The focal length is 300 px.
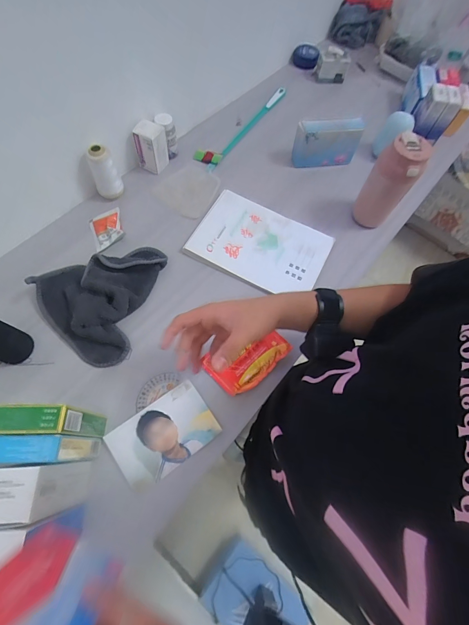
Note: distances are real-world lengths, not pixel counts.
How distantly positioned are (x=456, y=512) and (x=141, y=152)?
28.74 inches

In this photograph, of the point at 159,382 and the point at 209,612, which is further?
the point at 209,612

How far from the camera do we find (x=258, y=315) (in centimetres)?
37.8

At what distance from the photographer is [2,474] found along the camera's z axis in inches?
12.39

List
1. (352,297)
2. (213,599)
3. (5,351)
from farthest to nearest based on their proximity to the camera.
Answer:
(213,599) → (5,351) → (352,297)

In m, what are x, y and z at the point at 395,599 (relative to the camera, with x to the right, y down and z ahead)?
(0.094, 0.169, 0.179)

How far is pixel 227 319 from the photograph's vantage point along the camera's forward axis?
0.370 meters

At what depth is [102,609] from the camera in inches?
8.74

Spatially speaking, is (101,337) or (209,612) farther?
(209,612)

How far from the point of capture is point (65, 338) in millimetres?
517

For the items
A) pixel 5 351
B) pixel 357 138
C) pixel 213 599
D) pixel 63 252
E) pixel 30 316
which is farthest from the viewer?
pixel 213 599

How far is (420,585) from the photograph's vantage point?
17.1cm

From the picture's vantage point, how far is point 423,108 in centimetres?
72.7

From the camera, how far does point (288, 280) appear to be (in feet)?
1.931

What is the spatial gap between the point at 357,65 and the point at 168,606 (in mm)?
1765

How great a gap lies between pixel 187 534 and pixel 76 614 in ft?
3.484

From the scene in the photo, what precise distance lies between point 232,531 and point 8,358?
1.036 m

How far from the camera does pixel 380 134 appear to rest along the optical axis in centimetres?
73.5

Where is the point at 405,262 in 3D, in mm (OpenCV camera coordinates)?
(991, -293, 1766)

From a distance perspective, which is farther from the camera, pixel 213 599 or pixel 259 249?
pixel 213 599

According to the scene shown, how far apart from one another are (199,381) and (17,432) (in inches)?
9.42

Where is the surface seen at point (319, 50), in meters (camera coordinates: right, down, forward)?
(0.234, -0.724, 0.840)

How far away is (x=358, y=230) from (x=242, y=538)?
44.13 inches
